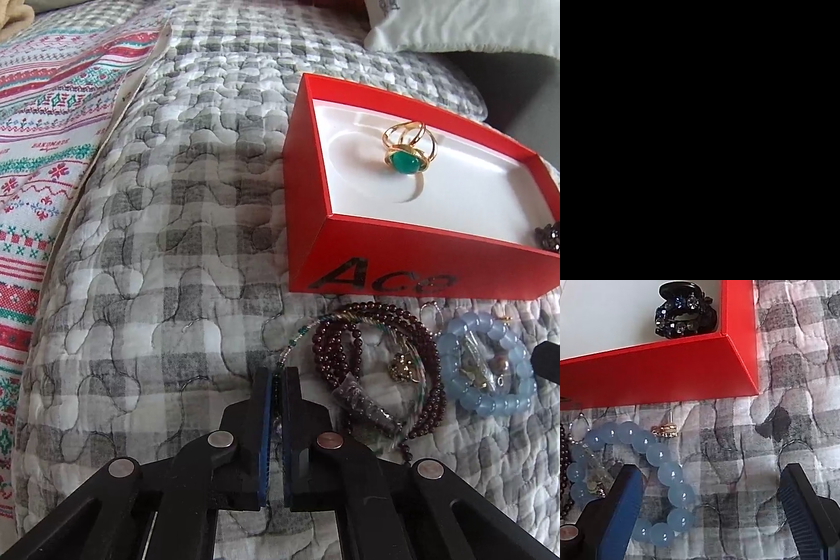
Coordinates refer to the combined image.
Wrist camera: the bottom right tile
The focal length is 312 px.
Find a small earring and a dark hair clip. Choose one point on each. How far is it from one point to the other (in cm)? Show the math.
Small earring: pixel (666, 430), depth ≈ 15.3 cm
Dark hair clip: pixel (684, 316), depth ≈ 11.3 cm
Offset across the image ≈ 4.9 cm
Depth offset = 15.3 - 11.3 = 4.0 cm
Distance = sqrt(offset across the image^2 + depth offset^2) = sqrt(4.9^2 + 4.0^2) = 6.3 cm
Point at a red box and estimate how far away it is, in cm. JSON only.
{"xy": [601, 379], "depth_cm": 13.1}
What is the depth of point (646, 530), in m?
0.135
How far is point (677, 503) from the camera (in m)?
0.135
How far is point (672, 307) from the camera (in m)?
0.114
